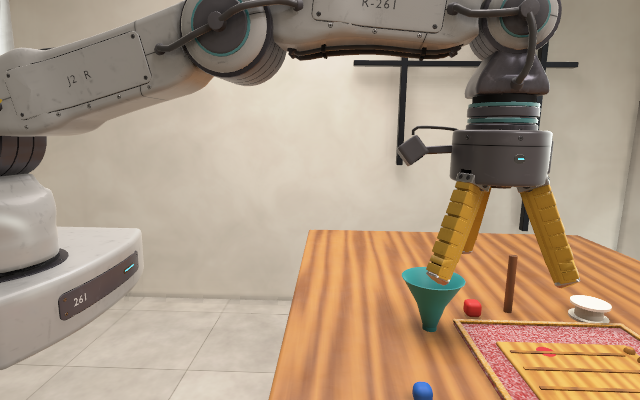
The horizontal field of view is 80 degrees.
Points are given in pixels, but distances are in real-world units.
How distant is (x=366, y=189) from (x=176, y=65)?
213.5 cm

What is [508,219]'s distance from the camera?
8.089 ft

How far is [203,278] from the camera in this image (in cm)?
260.2

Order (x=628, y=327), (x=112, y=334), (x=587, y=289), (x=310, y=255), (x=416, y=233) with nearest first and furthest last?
(x=628, y=327)
(x=587, y=289)
(x=310, y=255)
(x=416, y=233)
(x=112, y=334)

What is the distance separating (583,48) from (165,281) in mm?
3041

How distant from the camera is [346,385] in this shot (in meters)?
0.55

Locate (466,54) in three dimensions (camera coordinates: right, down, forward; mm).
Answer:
(887, -881, 2300)

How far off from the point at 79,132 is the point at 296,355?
447 millimetres

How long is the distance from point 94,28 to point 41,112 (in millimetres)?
2437

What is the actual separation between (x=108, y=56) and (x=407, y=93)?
217.0 centimetres

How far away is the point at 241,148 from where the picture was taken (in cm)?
244.1

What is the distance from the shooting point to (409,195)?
2.46 m

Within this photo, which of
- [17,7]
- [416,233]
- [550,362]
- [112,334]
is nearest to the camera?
[550,362]

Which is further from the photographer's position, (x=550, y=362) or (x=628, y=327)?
(x=628, y=327)

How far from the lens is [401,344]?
65.5cm

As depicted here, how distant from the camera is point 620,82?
7.545ft

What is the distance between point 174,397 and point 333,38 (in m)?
1.76

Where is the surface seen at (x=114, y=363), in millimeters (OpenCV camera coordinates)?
(-1018, 810, 1880)

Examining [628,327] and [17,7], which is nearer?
[628,327]

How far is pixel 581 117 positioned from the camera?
92.20 inches

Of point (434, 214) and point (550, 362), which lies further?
point (434, 214)

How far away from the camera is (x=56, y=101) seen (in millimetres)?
394

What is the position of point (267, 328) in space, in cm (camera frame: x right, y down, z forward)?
(-30.9, 75.7, 223.7)
